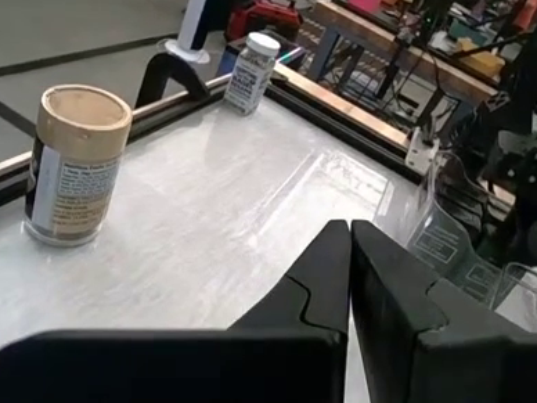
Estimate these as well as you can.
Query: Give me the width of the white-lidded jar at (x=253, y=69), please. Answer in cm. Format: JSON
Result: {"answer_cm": 5.0}
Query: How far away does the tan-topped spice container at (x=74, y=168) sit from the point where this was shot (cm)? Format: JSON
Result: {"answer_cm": 30.3}
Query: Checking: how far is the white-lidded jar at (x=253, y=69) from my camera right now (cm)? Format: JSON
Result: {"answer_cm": 61.5}
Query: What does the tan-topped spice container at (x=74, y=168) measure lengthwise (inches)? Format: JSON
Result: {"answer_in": 4.8}
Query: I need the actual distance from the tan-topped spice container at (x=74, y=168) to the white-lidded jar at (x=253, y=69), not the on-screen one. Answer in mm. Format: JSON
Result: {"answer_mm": 349}
